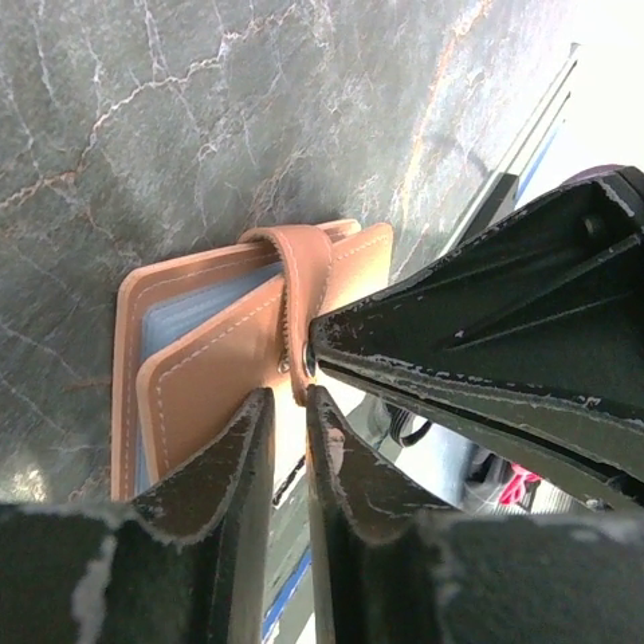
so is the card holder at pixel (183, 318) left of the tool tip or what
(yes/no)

yes

